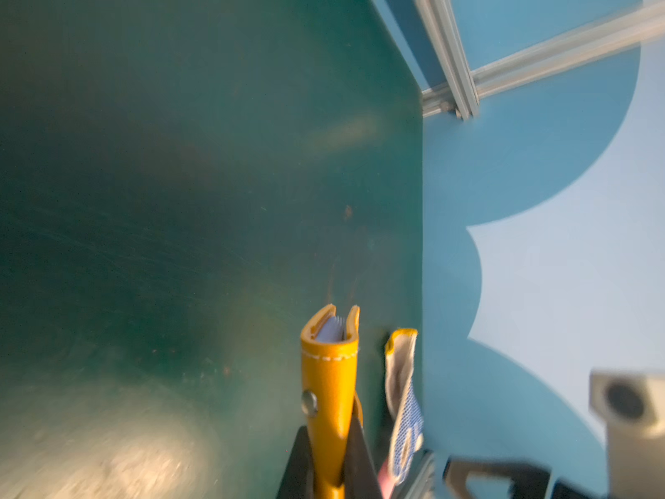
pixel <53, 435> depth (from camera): 11.4 centimetres
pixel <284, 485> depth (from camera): 6.4 centimetres
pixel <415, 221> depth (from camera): 55.2 centimetres
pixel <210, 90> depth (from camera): 19.7 centimetres
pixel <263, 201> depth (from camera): 23.0 centimetres
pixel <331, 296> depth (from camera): 30.3 centimetres
